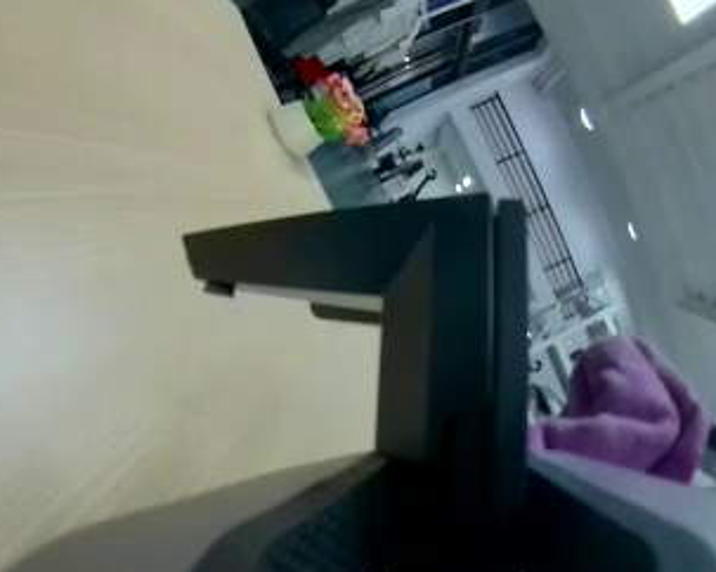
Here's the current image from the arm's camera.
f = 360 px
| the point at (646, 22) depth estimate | 1470 millimeters |
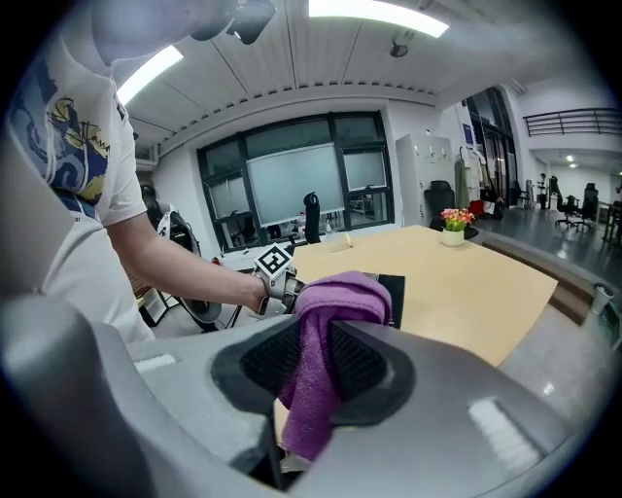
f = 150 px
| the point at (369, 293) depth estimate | 104 millimeters |
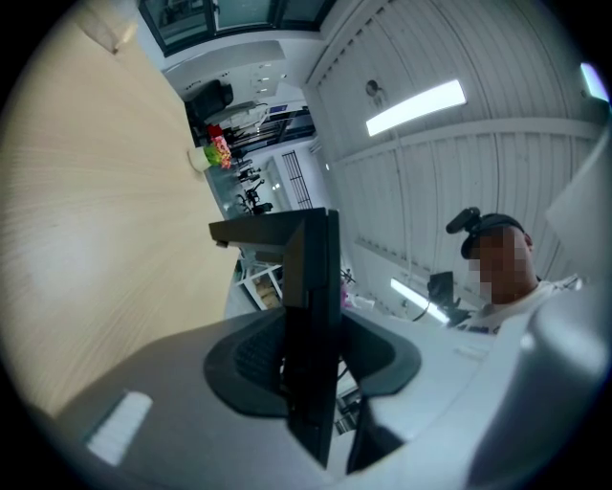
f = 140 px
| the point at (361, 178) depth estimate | 2428 millimeters |
